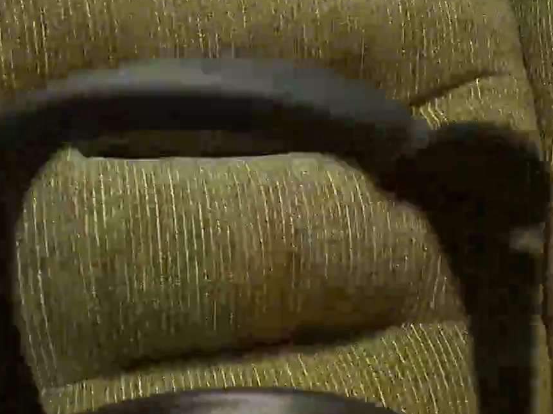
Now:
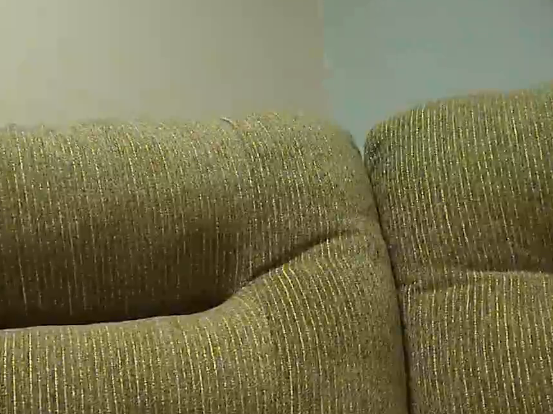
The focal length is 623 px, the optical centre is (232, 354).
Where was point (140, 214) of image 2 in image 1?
[284, 36]
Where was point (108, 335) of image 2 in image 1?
[247, 170]
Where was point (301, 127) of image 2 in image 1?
out of view
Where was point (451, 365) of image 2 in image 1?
out of view
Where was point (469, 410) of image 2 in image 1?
out of view
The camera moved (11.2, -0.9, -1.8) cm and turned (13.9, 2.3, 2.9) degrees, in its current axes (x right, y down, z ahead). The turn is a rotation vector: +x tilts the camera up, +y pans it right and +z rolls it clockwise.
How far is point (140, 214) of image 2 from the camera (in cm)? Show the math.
Match in image 1: (284, 36)
Lens distortion: too large to triangulate
Depth ≈ 65.9 cm
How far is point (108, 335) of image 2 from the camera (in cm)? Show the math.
Match in image 1: (247, 170)
Lens distortion: small
Corrected for the turn = (247, 170) rotated by (-13.9, -2.3, -2.9) degrees = (217, 326)
Parallax in x = 217 - 108 = 109 px
Pixels from centre = 217 - 232 = -15 px
Depth = (focal length · move right - pixels from centre · move ahead) / parallax = (623 · 11.2 - (-15) · (-1.8)) / 109 = (6977.6 - 27) / 109 = 6950.6 / 109 = 63.8 cm
